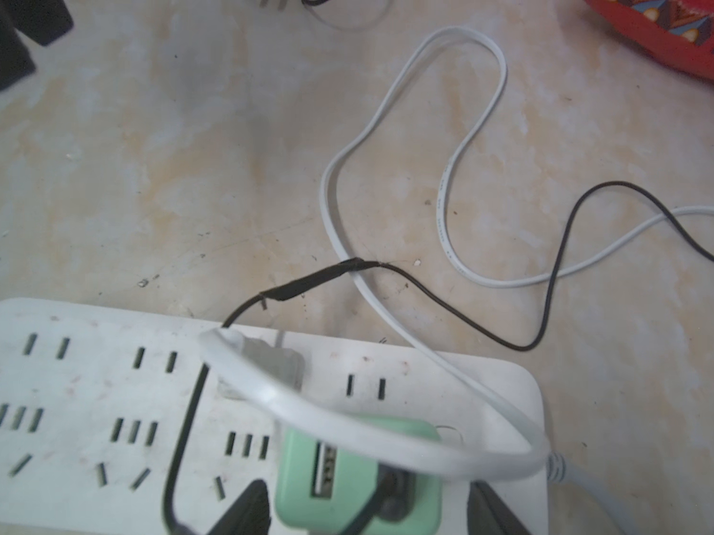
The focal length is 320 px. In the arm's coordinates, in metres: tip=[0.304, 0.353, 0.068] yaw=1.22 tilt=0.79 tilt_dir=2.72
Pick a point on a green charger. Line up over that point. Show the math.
Green charger: pixel (304, 505)
Spot straight below the gripper: (371, 478)
Gap right in the picture ≈ -0.017 m
Gap up in the picture ≈ -0.001 m
Picture right, in the arm's axes = (cos(yaw), sin(yaw)) = (cos(1.22), sin(1.22)) = (0.344, 0.939)
Picture up, in the arm's axes = (-sin(yaw), cos(yaw)) = (-0.939, 0.344)
Move = gap right · picture right + gap up · picture up = -0.017 · (0.344, 0.939) + (-0.001) · (-0.939, 0.344) = (-0.005, -0.016) m
Target = tip + move = (0.304, 0.353) + (-0.005, -0.016) = (0.299, 0.337) m
Distance to move = √((-0.005)² + (-0.016)²) = 0.017 m
Lined up before the move (within 0.02 m)? 0.017 < 0.02, so yes
